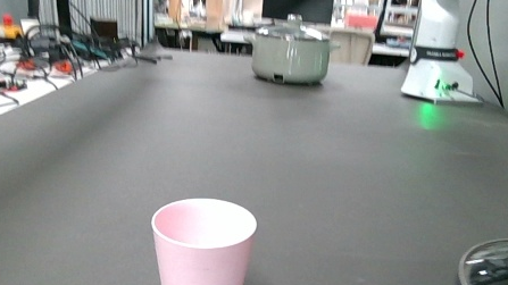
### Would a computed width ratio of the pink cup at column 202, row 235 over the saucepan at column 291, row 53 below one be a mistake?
no

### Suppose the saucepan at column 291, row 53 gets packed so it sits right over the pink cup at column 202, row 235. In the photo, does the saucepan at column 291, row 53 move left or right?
left

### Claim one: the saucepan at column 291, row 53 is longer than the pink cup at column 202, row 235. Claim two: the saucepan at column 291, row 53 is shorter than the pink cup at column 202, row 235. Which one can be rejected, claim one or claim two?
claim two

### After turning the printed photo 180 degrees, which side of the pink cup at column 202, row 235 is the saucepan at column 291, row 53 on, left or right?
left

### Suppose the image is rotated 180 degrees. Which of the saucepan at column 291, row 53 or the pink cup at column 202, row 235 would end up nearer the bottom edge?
the saucepan

